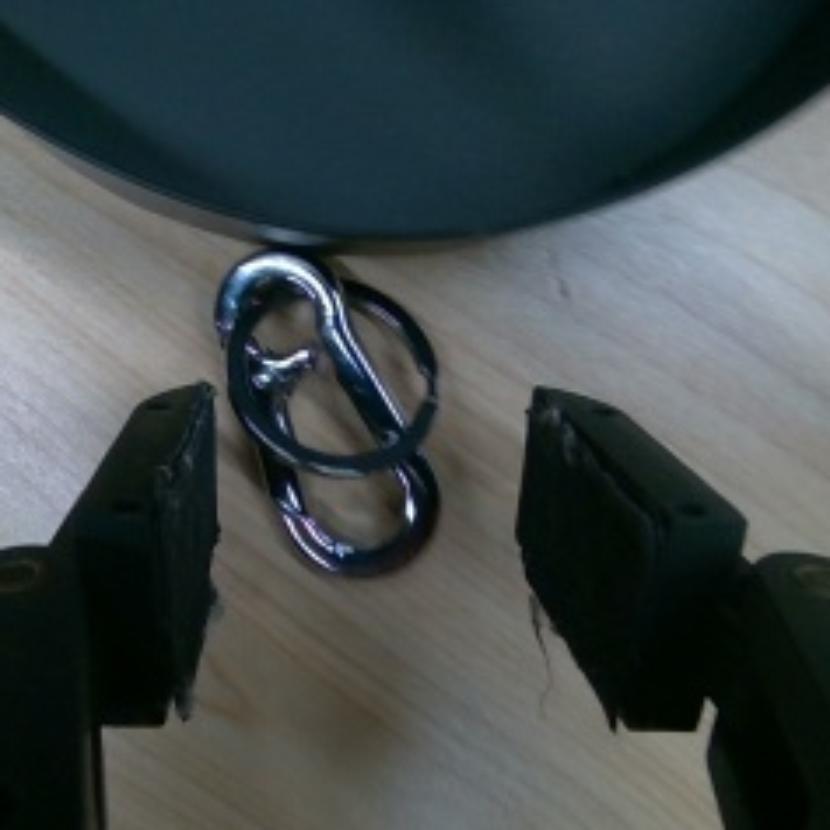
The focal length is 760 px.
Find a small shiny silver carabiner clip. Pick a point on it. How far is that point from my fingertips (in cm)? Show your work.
Where the fingertips would meet: at (367, 464), depth ≈ 11.2 cm
Small shiny silver carabiner clip: at (274, 278), depth ≈ 10.9 cm
Forward = object depth - fingertip depth = 10.9 - 11.2 = -0.3 cm
Right of the fingertips ≈ -1.3 cm
Down from the fingertips ≈ -2.7 cm
Distance = √(forward² + right² + down²) = √((-0.3)² + (-1.3)² + (-2.7)²) = 3.0 cm
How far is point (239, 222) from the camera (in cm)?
8.6
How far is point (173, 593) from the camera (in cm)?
7.1
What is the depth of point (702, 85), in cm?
10.9
